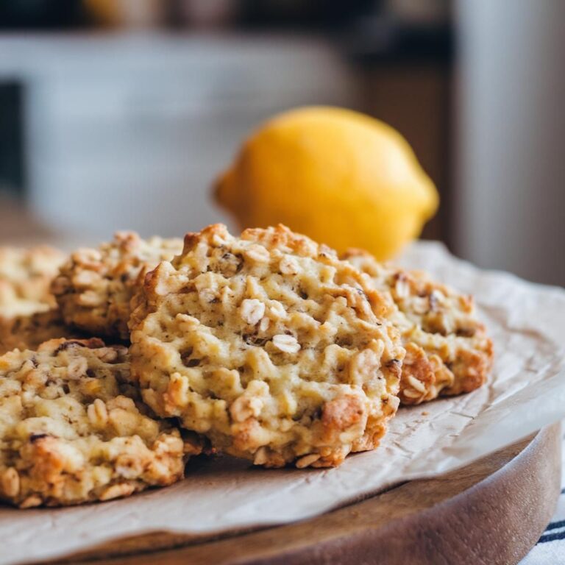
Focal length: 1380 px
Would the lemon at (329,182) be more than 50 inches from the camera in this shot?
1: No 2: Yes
1
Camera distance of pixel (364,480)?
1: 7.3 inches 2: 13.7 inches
2
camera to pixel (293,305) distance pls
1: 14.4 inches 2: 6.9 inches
1
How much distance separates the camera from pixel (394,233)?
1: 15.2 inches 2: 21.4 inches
2
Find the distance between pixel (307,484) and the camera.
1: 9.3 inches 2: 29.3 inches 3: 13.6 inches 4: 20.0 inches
3
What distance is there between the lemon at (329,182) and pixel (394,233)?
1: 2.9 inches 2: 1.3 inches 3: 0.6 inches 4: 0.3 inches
2
